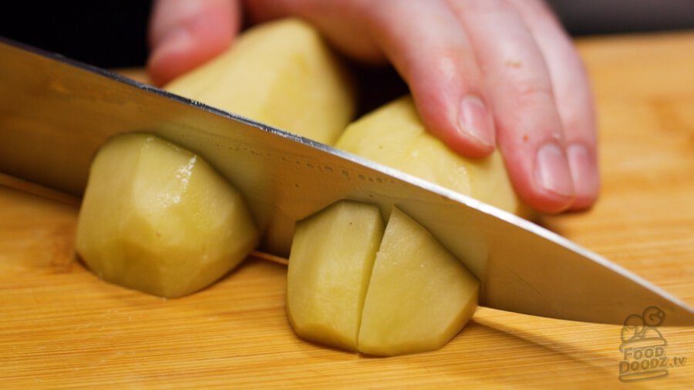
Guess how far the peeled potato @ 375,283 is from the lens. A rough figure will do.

29cm

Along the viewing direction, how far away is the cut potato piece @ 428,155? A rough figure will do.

31cm

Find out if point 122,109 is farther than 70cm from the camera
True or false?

False

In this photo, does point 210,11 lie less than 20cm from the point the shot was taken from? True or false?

False

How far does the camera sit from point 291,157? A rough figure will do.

30cm

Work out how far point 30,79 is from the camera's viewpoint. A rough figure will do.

32cm

